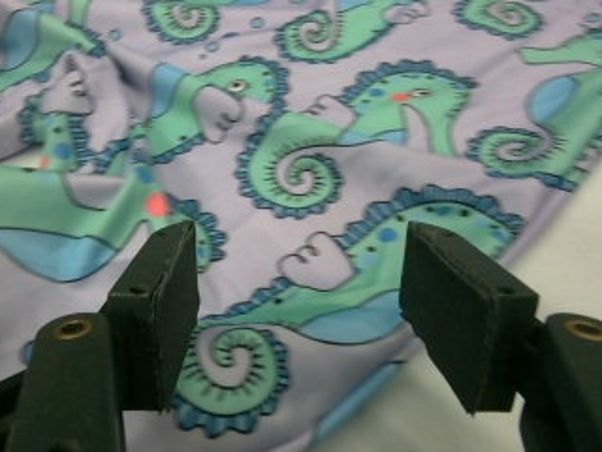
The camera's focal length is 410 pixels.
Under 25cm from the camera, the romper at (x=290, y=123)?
yes
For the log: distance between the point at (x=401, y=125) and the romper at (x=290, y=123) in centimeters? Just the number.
4.6
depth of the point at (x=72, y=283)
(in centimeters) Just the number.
13.2
